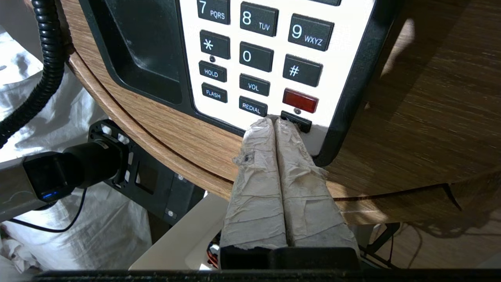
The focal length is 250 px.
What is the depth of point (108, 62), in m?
0.159
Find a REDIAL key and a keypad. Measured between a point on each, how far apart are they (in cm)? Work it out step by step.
REDIAL key: at (253, 106), depth ≈ 12.5 cm
Keypad: at (254, 54), depth ≈ 10.5 cm
Gap in the image plane ≈ 1.9 cm
Depth gap = 12.5 − 10.5 = 2.0 cm
Straight-line distance = √(gap in the image plane² + depth gap²) = √(1.9² + 2.0²) = 2.8 cm
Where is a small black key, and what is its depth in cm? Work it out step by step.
Position in the image: (298, 121)
Edges: (280, 116), (310, 128)
Apparent size = √((310 − 280)² + (128 − 116)²) = 32 px
True size ≈ 1.5 cm
Depth = focal length × true size ÷ apparent size = 250 × 1.5 ÷ 32 = 11.7 cm
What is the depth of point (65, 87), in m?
0.580
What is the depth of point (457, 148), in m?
0.116
